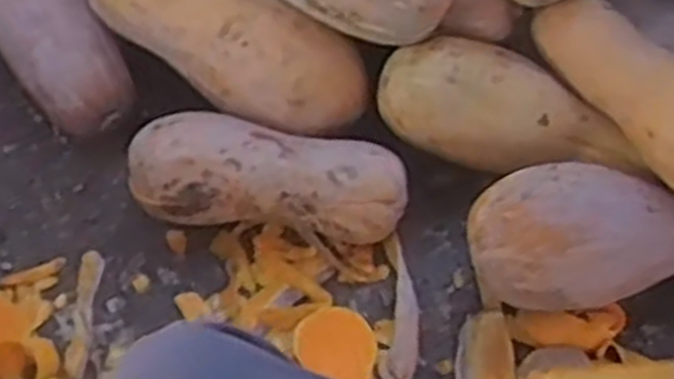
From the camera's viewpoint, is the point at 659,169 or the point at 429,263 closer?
the point at 659,169

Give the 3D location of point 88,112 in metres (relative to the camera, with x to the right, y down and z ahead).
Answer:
(-0.291, -0.090, 1.132)

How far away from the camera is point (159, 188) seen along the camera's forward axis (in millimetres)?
1042

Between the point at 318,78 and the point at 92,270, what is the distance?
1.087 ft

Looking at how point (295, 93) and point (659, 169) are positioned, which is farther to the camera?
point (295, 93)

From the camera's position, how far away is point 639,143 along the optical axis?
39.22 inches

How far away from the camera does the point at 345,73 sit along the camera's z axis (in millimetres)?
1104

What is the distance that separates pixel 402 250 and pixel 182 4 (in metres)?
0.373

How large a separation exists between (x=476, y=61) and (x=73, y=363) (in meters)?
0.540

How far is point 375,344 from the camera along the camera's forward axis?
1025mm

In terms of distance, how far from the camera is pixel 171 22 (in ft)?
3.610

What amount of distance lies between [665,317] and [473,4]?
42.4 centimetres

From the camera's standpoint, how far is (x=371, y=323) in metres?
1.051

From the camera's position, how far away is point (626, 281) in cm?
97.0

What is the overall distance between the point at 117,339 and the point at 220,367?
1.710ft

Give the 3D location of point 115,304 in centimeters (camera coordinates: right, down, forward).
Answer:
(-24.2, 12.5, 106.0)

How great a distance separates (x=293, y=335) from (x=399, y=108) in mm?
279

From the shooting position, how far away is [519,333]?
3.366 ft

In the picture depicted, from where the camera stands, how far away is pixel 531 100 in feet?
3.514

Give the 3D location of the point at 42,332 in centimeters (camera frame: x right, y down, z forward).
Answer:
(-31.5, 15.3, 104.4)
